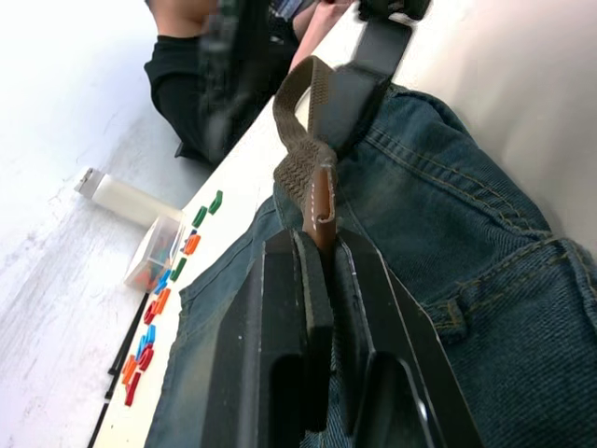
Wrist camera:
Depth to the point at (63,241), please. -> Roughly 0.659 m
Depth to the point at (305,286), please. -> Roughly 0.069 m
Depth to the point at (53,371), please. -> Roughly 0.555 m
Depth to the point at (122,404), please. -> Roughly 0.510 m
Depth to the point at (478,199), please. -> Roughly 0.161 m
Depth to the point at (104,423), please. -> Roughly 0.537 m
